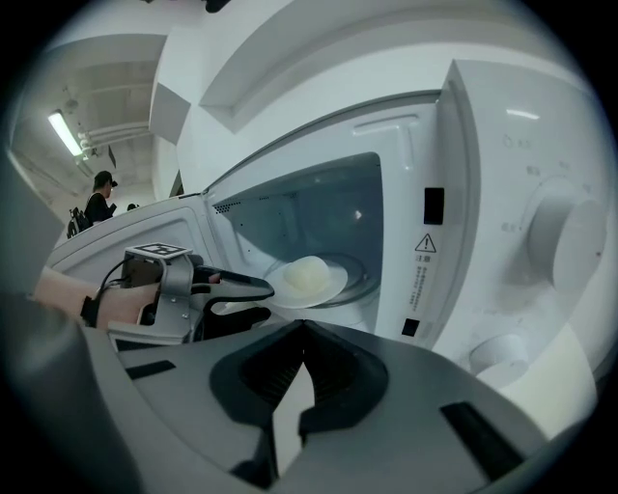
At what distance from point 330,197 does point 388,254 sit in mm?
309

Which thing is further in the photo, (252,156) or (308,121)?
(252,156)

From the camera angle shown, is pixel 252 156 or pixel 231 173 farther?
pixel 231 173

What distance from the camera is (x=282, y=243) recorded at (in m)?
0.417

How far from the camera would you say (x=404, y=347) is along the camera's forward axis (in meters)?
0.060

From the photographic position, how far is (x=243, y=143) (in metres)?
0.530

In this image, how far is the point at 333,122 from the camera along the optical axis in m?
0.081

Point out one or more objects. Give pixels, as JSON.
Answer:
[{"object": "white plate", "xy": [332, 285]}, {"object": "person", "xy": [98, 203]}]

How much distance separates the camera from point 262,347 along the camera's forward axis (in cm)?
6.7

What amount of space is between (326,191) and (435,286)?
341 millimetres

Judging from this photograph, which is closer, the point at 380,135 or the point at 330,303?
the point at 380,135

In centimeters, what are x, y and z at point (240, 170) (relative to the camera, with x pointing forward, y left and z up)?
(15.3, 8.1, 9.2)

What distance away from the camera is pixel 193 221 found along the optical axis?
0.716ft

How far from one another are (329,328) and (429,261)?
80 millimetres

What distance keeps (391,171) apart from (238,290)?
19.0 cm

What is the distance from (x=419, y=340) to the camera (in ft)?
0.335

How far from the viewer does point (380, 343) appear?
6.7 cm

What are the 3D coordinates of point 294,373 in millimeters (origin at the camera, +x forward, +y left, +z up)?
(90, 11, -96)
